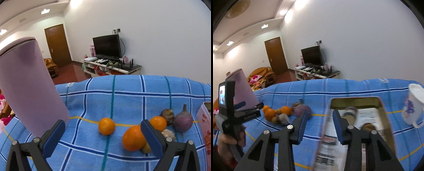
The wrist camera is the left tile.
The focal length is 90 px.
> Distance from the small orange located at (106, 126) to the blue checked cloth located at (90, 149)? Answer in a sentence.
The small orange located at (106, 126) lies at a distance from the blue checked cloth located at (90, 149) of about 5.7 cm.
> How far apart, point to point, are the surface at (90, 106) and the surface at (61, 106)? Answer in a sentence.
The surface at (90, 106) and the surface at (61, 106) sit about 7.9 cm from each other.
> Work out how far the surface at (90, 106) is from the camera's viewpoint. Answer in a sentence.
The distance between the lens and the surface at (90, 106) is 23.4 cm.
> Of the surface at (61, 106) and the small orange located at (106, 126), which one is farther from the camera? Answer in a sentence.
Given the small orange located at (106, 126) and the surface at (61, 106), the farther one from the lens is the surface at (61, 106).
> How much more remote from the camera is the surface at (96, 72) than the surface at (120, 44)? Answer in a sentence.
Relative to the camera, the surface at (96, 72) is deeper than the surface at (120, 44) by 49.0 cm.
